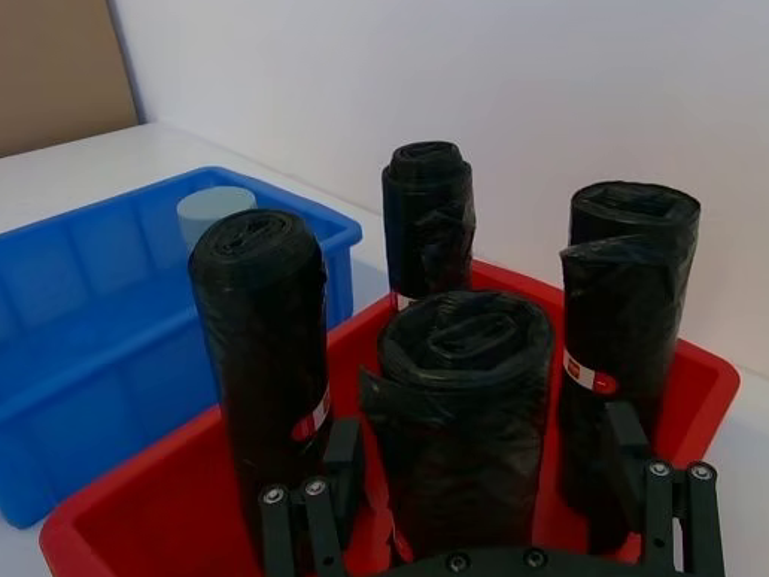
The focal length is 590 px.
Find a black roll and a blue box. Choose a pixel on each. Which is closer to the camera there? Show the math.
Black roll: pixel (453, 407), depth: about 13.8 cm
Blue box: pixel (103, 367), depth: about 27.5 cm
Depths: 13.8 < 27.5
Answer: black roll
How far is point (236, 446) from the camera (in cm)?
21.9
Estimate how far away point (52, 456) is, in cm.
27.1
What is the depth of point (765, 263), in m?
0.348
